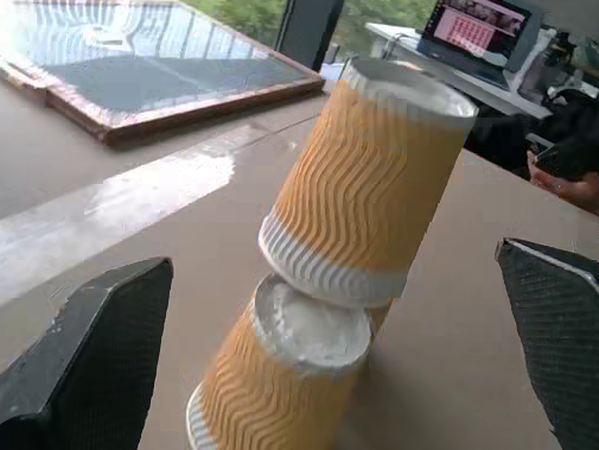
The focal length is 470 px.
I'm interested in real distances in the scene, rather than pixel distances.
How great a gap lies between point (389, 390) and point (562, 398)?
0.726 ft

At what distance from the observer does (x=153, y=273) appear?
0.299 feet

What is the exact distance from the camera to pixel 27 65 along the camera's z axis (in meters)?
0.46

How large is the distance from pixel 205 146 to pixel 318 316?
0.32 metres

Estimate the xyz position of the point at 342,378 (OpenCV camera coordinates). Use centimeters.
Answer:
(1.7, 6.1, 18.3)

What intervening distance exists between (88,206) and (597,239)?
0.60 meters

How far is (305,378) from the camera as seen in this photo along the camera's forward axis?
176mm

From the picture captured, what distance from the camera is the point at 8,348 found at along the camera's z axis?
22.9 cm

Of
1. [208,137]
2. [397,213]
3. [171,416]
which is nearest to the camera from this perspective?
[397,213]

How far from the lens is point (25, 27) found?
52.8 cm

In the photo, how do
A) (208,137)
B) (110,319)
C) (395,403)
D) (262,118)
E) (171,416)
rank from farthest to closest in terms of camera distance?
(262,118) > (208,137) > (395,403) > (171,416) > (110,319)

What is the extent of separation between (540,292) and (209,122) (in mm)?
471

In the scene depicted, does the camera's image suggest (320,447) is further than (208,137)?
No

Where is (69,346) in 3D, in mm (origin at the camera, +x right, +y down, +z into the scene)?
(-32, 17, 63)

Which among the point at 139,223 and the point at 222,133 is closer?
the point at 139,223

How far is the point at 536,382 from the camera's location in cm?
8.5

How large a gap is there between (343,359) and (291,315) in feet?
0.09

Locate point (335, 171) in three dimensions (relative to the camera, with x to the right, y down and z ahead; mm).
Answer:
(13, -19, 169)

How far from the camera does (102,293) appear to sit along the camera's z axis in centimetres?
7.3

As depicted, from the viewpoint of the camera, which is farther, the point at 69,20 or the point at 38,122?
the point at 69,20

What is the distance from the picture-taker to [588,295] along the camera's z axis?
7.2 cm

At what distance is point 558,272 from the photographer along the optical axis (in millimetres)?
81

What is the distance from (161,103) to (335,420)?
1.265 feet
